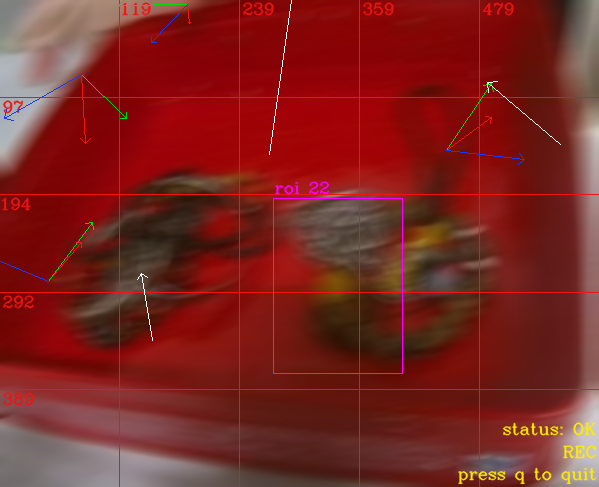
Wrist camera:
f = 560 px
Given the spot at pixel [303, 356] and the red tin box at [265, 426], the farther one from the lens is the spot at pixel [303, 356].
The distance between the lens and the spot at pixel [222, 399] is 0.140 m.
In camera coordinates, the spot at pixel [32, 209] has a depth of 0.262 m.
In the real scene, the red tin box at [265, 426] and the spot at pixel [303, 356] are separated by 0.071 m, point to point.
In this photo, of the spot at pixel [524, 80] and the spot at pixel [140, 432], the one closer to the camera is the spot at pixel [140, 432].
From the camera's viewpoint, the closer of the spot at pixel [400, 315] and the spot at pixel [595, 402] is the spot at pixel [595, 402].
